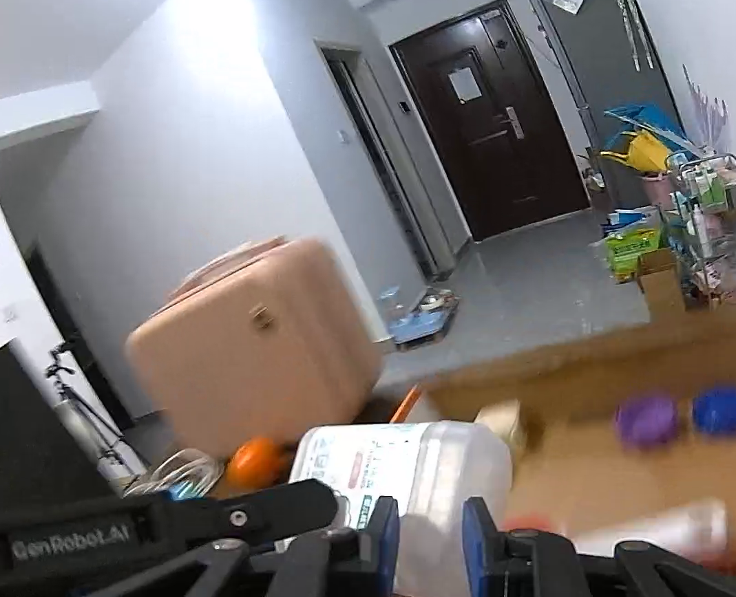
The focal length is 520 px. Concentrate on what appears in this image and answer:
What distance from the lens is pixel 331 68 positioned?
3.582m

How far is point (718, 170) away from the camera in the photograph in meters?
1.529

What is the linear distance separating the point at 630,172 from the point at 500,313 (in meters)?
1.129

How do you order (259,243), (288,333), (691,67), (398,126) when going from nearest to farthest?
(288,333) < (259,243) < (691,67) < (398,126)

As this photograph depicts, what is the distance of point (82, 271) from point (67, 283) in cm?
30.1

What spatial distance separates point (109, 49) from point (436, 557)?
3.815 meters

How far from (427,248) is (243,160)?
65.00 inches

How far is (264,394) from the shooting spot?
614 millimetres

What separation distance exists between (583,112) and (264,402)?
2.664 metres

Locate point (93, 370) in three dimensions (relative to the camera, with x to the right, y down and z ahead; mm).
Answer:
(-2494, 544, 4148)

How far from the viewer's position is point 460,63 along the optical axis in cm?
430.7

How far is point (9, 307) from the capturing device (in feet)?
7.636

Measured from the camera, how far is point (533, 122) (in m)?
4.276

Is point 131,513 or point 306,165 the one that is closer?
point 131,513

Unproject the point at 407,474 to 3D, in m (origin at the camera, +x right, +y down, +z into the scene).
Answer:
(0.012, 0.058, 0.162)

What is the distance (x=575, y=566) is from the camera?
0.260 ft

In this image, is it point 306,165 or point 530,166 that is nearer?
point 306,165

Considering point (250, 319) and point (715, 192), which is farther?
point (715, 192)

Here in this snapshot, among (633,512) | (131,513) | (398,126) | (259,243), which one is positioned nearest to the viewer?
(131,513)

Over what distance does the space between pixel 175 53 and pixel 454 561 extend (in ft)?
11.110

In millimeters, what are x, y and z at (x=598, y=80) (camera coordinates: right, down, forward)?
(1222, -1276, 2483)

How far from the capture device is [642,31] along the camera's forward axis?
2.261 meters

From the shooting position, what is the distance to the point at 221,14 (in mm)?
2626
